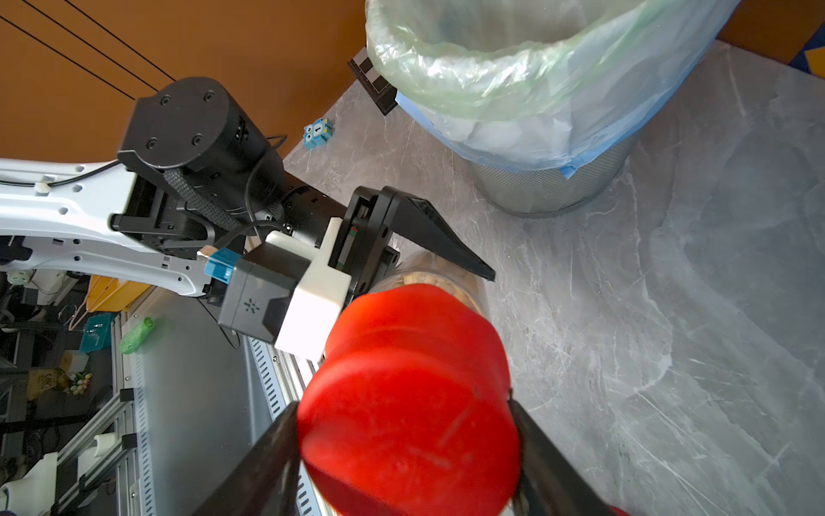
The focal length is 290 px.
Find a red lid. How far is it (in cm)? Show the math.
Pixel: (408, 436)
Edges: (301, 399), (506, 399)
Span in the image = 506 − 301 = 205 px
Actual span ≈ 5.6 cm
Distance = focal length × actual span ÷ span in the image = 290 × 5.6 ÷ 205 = 7.9 cm
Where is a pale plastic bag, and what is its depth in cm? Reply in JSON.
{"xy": [531, 81], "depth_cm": 16.9}
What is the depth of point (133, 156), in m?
0.161
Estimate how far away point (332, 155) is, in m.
0.642
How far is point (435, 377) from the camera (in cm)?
7.2
